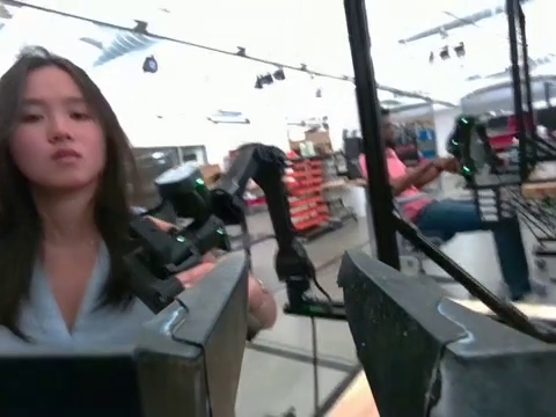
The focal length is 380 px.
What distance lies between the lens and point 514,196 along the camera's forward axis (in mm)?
2056

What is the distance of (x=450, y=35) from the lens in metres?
4.907

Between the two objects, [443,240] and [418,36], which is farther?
[418,36]

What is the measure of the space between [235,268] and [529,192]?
7.462ft

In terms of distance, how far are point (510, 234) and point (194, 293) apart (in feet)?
8.099

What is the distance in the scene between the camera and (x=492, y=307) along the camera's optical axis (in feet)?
2.215

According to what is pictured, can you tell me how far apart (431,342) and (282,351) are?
2.334m

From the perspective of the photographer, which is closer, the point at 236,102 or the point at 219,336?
the point at 219,336

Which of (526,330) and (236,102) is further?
(236,102)

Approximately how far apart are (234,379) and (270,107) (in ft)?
17.707

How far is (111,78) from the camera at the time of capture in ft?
14.793

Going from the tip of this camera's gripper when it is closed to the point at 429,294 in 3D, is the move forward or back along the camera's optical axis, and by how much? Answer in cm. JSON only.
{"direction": "back", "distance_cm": 3.3}

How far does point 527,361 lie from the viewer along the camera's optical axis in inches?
1.70

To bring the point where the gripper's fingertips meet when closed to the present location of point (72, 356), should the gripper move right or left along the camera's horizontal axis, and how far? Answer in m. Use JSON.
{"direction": "left", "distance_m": 0.023}

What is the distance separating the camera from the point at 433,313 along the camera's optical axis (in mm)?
69

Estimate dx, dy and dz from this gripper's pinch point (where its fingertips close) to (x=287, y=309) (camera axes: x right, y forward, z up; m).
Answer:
(0.018, 0.820, -0.230)

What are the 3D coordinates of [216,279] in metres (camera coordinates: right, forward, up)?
(-0.014, 0.084, -0.016)

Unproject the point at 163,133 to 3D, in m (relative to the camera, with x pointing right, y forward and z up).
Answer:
(-1.472, 4.767, 0.960)

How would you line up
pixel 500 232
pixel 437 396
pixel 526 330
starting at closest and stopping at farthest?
pixel 437 396 < pixel 526 330 < pixel 500 232

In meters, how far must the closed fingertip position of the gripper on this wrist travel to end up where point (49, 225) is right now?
0.553

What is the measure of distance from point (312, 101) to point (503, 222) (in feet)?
12.579

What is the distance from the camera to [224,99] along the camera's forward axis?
5.058m

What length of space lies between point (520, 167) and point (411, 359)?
2.465m

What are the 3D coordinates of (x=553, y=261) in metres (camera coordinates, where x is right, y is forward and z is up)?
(2.172, 3.089, -0.417)

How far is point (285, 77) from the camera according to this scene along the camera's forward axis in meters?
5.332

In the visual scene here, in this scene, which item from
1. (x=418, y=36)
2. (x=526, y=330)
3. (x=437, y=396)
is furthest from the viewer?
(x=418, y=36)

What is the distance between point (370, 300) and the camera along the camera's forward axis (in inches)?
3.38
